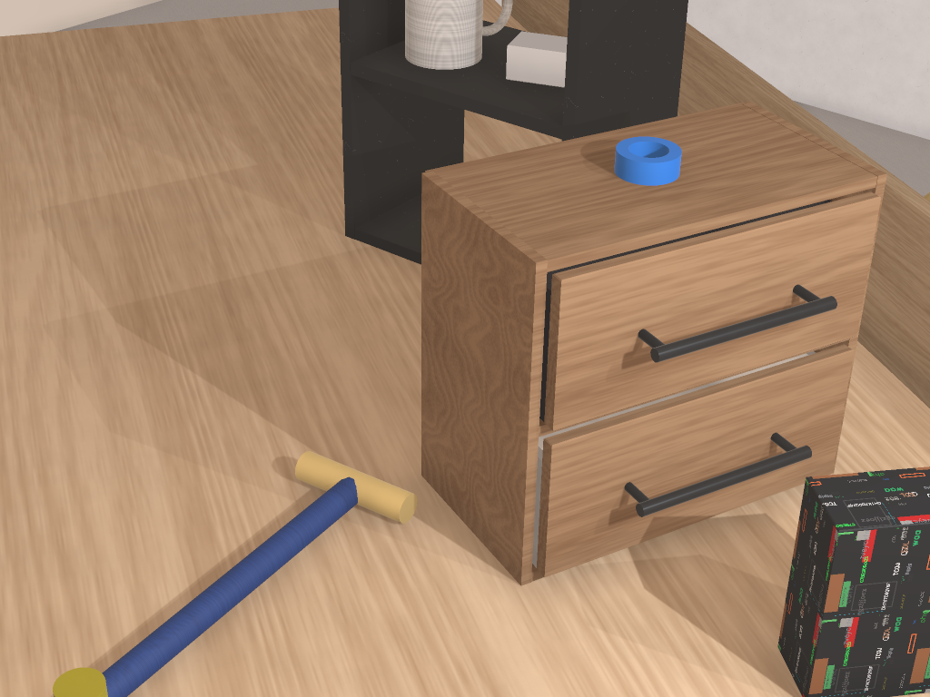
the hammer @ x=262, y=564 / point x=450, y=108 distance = 0.76 metres
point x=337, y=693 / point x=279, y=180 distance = 0.89 metres
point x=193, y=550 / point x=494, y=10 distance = 1.41 metres
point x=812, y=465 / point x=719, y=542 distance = 0.12 metres
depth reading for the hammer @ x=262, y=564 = 1.16 metres
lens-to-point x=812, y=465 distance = 1.28 metres
